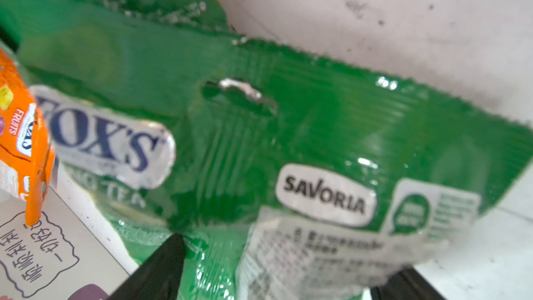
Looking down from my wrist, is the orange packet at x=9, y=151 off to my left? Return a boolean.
true
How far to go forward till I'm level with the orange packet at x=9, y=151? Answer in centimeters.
8.1
